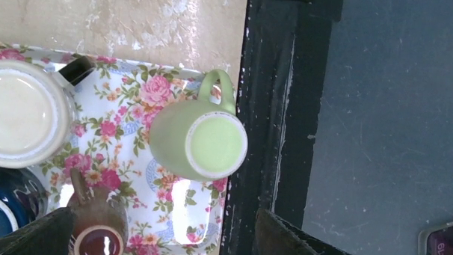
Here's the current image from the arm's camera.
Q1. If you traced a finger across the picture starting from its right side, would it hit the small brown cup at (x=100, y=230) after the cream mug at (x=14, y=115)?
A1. No.

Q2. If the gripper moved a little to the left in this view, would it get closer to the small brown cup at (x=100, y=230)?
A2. Yes.

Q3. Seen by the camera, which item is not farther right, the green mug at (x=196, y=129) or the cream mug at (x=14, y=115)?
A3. The cream mug.

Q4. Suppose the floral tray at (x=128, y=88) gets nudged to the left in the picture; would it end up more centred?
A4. No.

